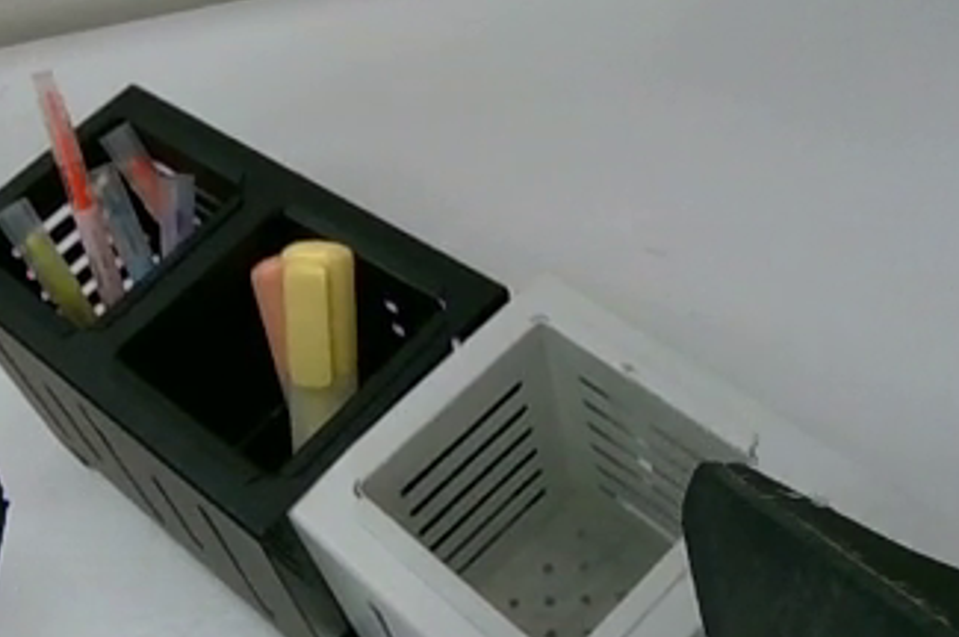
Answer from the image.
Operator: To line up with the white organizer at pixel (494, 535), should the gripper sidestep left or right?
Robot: right
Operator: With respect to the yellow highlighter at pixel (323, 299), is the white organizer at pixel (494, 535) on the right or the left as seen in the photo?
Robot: right
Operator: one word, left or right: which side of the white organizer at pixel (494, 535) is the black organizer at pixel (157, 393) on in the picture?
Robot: left
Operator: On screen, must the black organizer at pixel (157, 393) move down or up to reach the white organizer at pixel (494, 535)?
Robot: down
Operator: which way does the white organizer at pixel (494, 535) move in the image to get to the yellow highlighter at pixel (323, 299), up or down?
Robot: up
